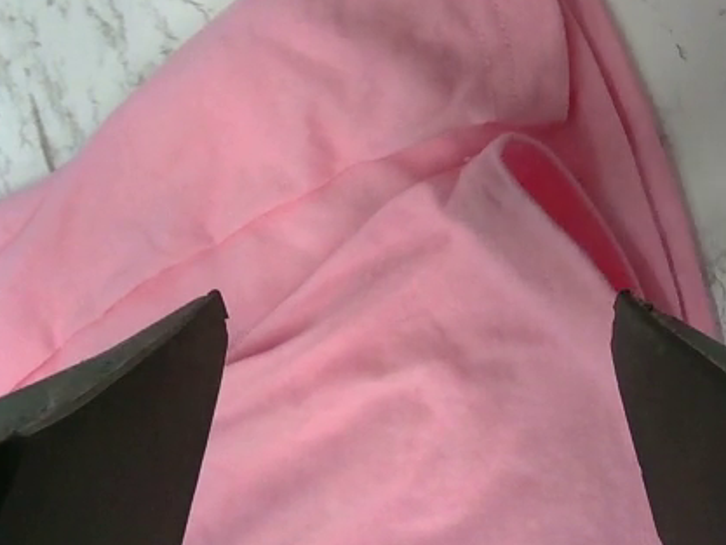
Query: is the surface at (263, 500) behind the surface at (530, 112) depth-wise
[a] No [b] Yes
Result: b
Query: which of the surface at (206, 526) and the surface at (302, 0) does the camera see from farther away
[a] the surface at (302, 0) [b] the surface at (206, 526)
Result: b
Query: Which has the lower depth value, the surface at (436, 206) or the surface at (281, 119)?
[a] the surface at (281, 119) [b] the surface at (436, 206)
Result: b
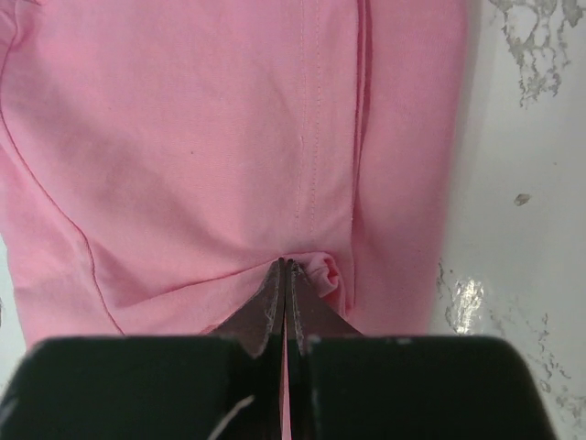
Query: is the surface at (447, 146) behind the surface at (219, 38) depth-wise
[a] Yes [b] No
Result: b
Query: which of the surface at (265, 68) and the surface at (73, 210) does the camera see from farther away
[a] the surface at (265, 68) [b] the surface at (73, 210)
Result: b
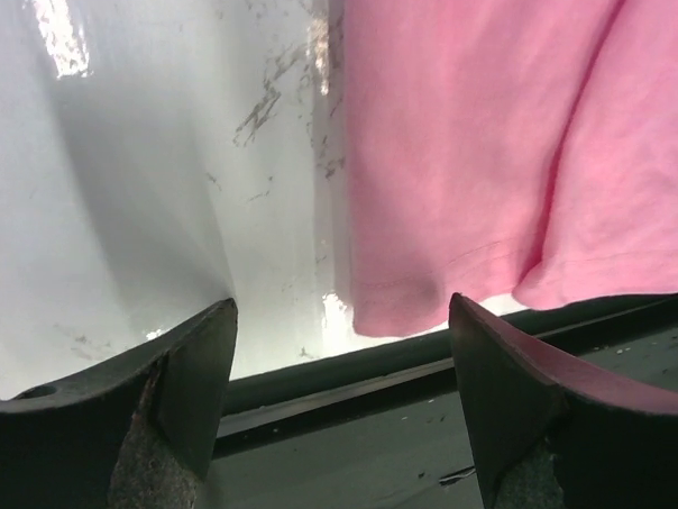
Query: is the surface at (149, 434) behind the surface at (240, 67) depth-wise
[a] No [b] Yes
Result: a
